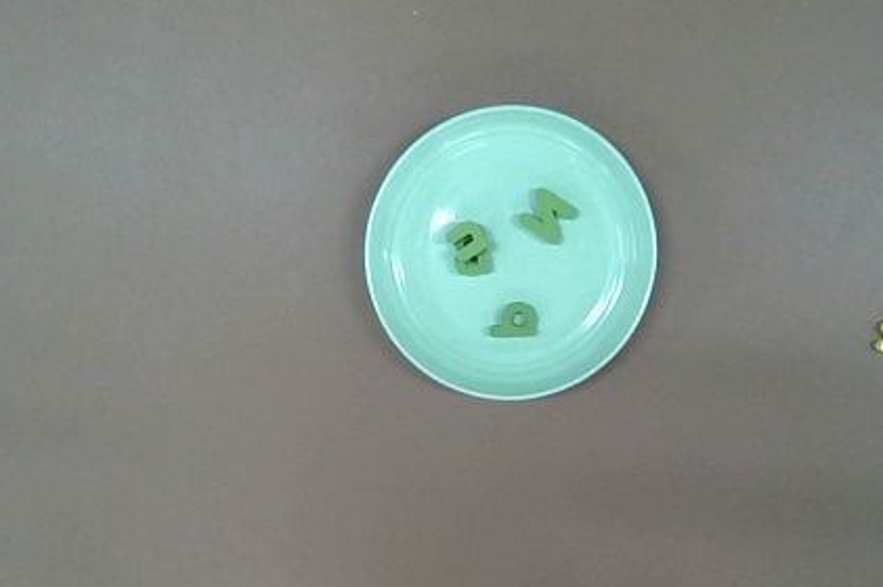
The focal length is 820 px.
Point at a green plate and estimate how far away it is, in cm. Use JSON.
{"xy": [481, 166], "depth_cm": 56.5}
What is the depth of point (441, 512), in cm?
62.3
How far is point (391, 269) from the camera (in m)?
0.57
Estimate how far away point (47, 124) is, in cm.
58.2
